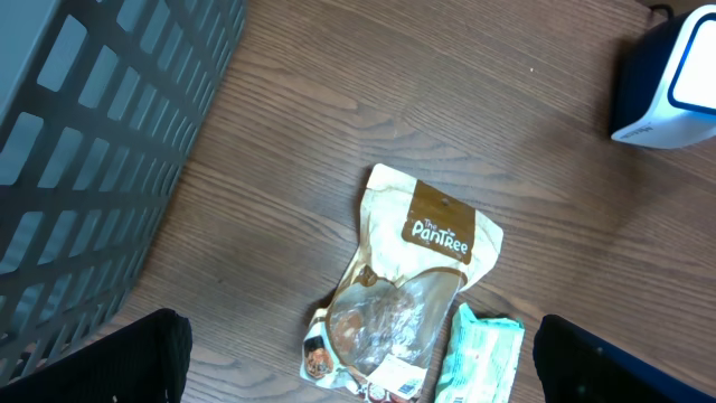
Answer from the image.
Prompt: Give the distance from the end effector fingertips to the teal packet seen at column 481, row 362.
Response: 31.3cm

Prompt: Relative to the gripper, how far over to the left or right is the dark grey slatted basket seen at column 113, row 67?
Response: left: 11.2cm

Prompt: left or right for the PaniTree treat pouch seen at column 431, row 241
Response: right

Prompt: how far forward must the claw go to be level with the PaniTree treat pouch seen at column 431, row 241
Response: 21.1cm

Prompt: Compute the up-down displacement of the dark grey slatted basket seen at column 113, row 67 from the gripper's pointing axis in the gripper's frame.
Response: up: 5.5cm

